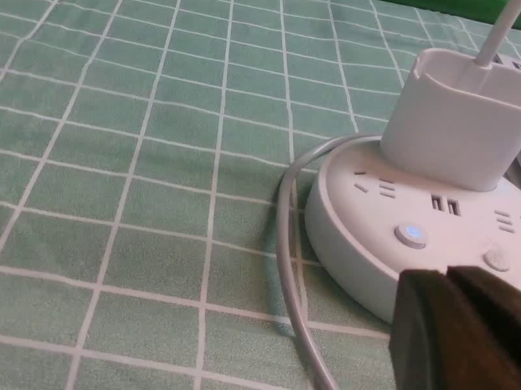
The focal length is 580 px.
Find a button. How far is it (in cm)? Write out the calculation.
Position in the image: (410, 233)
Edge pixels: (395, 227), (426, 242)
Apparent size = √((426 - 395)² + (242 - 227)²) = 34 px
Physical size ≈ 1.6 cm
Depth = focal length × physical size / apparent size = 580 × 1.6 / 34 = 27.3 cm
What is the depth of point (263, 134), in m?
0.390
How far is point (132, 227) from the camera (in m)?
0.301
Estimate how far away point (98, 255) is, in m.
0.283
